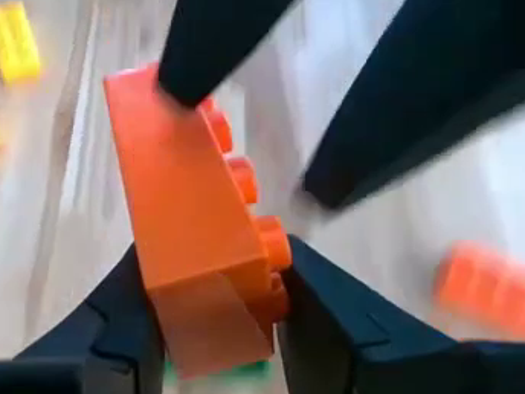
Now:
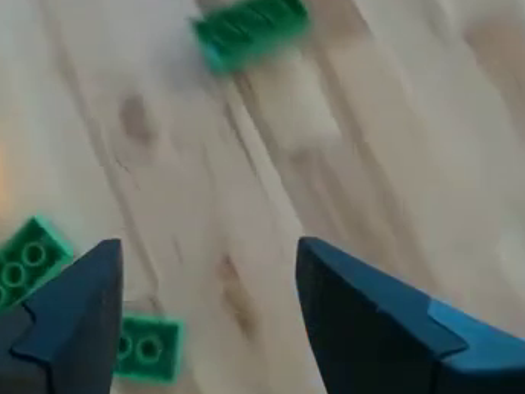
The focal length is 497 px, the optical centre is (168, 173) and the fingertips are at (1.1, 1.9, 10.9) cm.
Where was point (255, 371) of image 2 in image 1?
out of view
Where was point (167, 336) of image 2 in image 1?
out of view
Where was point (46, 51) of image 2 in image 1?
[29, 259]
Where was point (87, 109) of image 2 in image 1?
[33, 332]
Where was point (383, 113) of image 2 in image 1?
out of view
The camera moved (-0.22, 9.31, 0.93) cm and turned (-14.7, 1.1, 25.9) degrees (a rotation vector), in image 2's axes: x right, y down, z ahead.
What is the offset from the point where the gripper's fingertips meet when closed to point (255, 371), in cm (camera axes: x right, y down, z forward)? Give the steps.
In image 1: out of view, so can't triangulate
Estimated depth: about 27.0 cm
Right of the camera = (x - centre x) * depth / focal length = (255 - 168) * 27.0 / 497 = 4.7 cm
Down from the camera = (y - centre y) * depth / focal length = (371 - 173) * 27.0 / 497 = 10.8 cm
Offset = (right, down, depth) - fingertips = (4.7, 10.8, 27.0) - (1.1, 1.9, 10.9) = (3.6, 8.9, 16.1) cm
Between the fingers? no
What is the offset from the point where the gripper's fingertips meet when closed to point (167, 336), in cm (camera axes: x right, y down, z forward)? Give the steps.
In image 1: out of view, so can't triangulate
Estimated depth: about 26.1 cm
Right of the camera = (x - centre x) * depth / focal length = (167 - 168) * 26.1 / 497 = -0.1 cm
Down from the camera = (y - centre y) * depth / focal length = (336 - 173) * 26.1 / 497 = 8.6 cm
Offset = (right, down, depth) - fingertips = (-0.1, 8.6, 26.1) - (1.1, 1.9, 10.9) = (-1.2, 6.7, 15.2) cm
Between the fingers? no
